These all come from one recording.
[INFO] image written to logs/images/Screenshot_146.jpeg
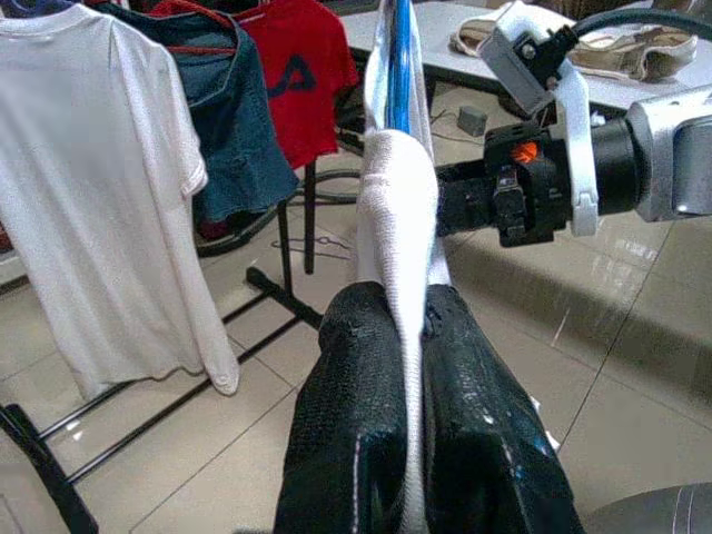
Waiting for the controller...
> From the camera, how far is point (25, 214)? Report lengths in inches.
Roughly 29.9 inches
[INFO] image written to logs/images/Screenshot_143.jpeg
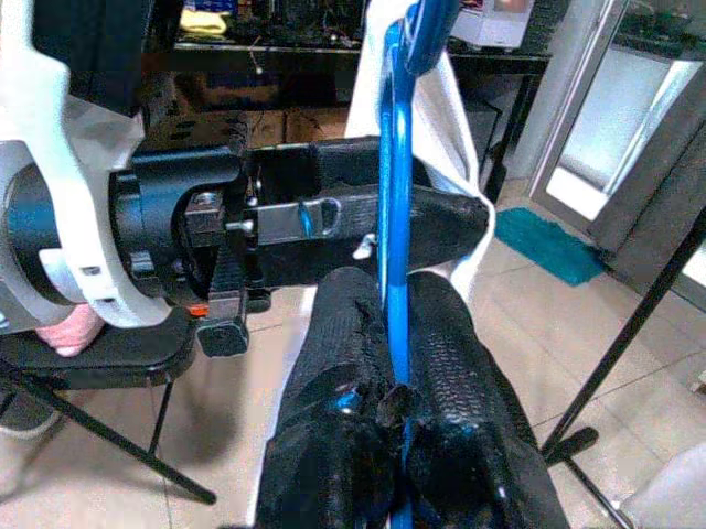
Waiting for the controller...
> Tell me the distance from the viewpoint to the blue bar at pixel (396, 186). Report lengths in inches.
Roughly 3.5 inches
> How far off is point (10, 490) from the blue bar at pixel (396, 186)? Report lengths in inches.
Roughly 46.7 inches
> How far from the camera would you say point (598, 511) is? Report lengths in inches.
Roughly 36.8 inches
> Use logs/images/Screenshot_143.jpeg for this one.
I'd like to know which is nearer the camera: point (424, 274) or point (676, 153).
Point (424, 274)
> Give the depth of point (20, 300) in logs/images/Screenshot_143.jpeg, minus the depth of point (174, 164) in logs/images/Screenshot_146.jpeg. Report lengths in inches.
-23.1 inches
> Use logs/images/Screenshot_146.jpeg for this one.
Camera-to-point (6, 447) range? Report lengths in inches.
Roughly 37.0 inches
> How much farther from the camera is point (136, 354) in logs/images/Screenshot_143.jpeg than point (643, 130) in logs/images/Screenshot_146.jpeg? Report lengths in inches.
22.0 inches
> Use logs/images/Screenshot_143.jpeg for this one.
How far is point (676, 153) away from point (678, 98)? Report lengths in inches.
Roughly 5.9 inches
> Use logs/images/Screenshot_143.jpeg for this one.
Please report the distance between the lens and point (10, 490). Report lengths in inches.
Roughly 35.7 inches
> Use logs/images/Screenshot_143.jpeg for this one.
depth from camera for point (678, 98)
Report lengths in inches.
Roughly 47.5 inches
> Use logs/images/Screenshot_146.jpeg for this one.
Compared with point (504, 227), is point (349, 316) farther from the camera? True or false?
False
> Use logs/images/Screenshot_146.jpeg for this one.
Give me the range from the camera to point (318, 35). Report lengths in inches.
Roughly 34.5 inches
